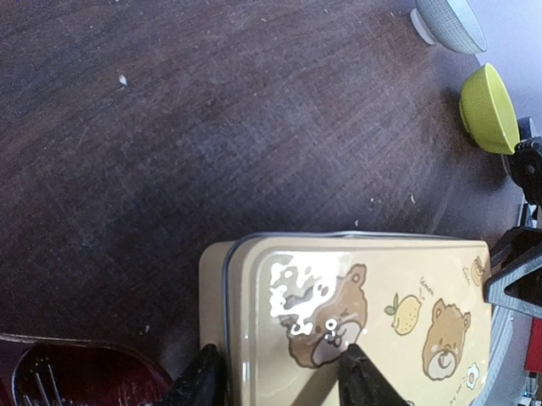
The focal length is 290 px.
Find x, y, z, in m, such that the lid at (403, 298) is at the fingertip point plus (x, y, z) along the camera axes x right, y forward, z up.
(0.053, 0.018, 0.016)
